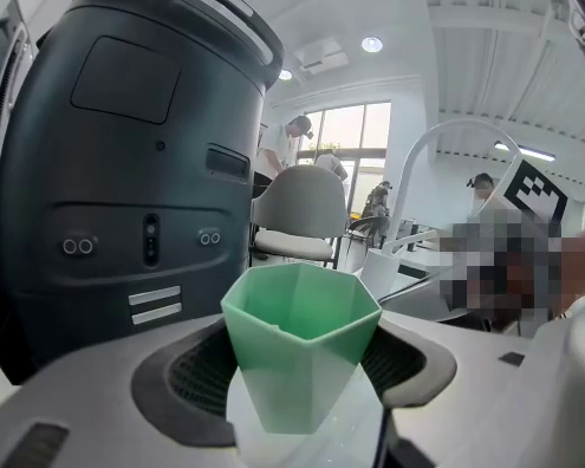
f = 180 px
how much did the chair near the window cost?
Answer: Can't tell the chair's price from a photo.
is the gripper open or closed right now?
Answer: Partly open, jaws either side of the cup
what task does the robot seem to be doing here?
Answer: Handling a green hexagonal cup
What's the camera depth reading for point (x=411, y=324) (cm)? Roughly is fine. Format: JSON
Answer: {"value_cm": 8}
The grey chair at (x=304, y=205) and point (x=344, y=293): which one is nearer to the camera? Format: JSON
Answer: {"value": "point (x=344, y=293)"}
